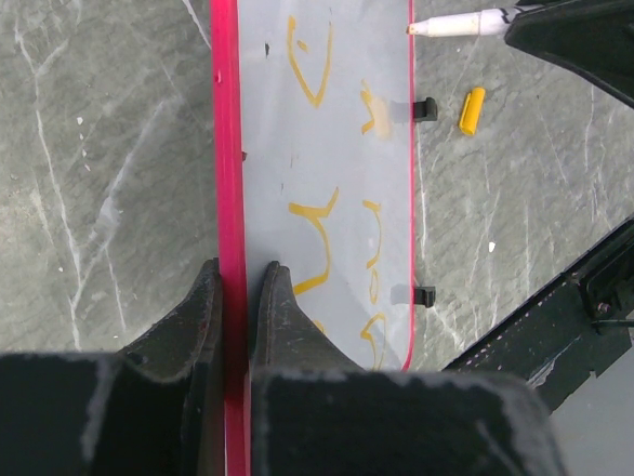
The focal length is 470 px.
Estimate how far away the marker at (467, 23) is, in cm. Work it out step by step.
Actual size ≈ 4.2 cm
Edges: (407, 29), (513, 20)
Size in the image = sqrt((513 - 407)^2 + (29 - 20)^2) = 106 px
Distance = focal length * actual size / size in the image = 470 * 4.2 / 106 = 18.6 cm
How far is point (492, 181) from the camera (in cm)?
43.3
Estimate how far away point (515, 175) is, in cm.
44.3
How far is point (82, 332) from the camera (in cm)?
30.3
